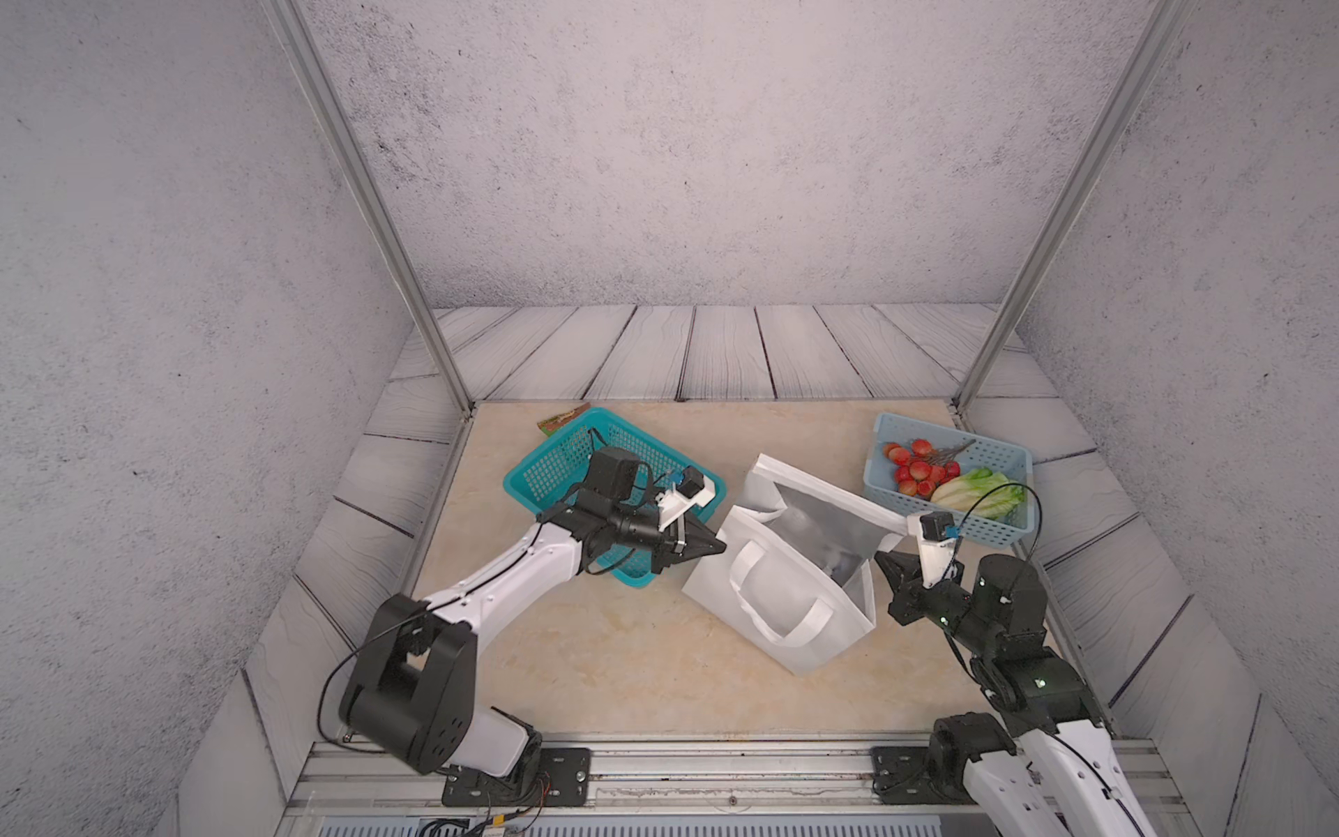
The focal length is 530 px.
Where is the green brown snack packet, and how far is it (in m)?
(547, 425), 1.175 m
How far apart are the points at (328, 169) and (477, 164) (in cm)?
21.8
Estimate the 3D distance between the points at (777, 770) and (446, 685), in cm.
54.3
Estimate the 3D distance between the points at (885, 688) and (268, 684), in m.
0.875
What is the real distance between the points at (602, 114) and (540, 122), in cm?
10.0
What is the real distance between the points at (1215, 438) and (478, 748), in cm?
96.5
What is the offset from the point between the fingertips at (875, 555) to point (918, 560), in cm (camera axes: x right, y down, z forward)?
1.6, -1.7, -10.4
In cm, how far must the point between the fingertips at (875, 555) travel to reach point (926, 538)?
12.1
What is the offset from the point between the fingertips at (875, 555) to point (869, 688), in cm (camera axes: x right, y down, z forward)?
1.4, 22.5, 6.7
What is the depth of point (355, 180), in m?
0.856
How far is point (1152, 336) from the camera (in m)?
0.766
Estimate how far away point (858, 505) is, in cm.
70.6
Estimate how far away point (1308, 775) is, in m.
0.580
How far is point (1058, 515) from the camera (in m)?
0.952
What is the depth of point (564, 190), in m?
0.909
